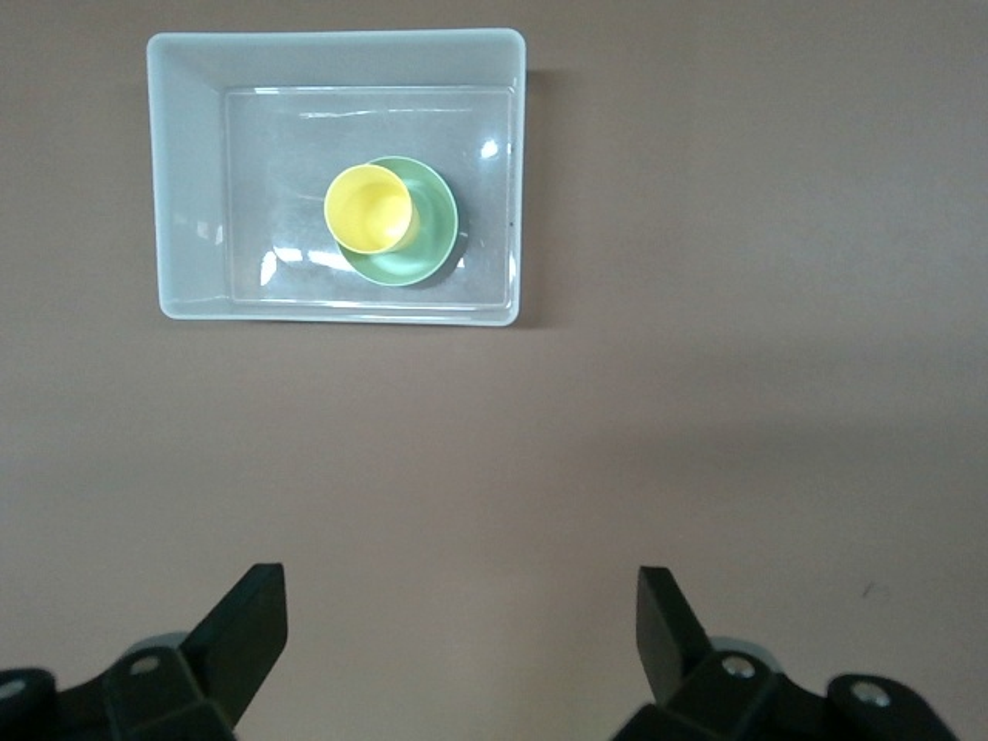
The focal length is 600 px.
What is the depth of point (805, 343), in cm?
59.4
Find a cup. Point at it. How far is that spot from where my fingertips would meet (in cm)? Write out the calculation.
Where the fingertips would meet: pixel (461, 603), depth ≈ 16.4 cm
Cup: pixel (368, 207), depth ≈ 54.5 cm
Forward = object depth - fingertip depth = 54.5 - 16.4 = 38.1 cm
Right of the fingertips ≈ -10.9 cm
Down from the fingertips ≈ -21.7 cm
Straight-line distance = sqrt(forward^2 + right^2 + down^2) = sqrt(38.1^2 + (-10.9)^2 + (-21.7)^2) = 45.2 cm
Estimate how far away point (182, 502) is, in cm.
66.2
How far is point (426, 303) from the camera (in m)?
0.62
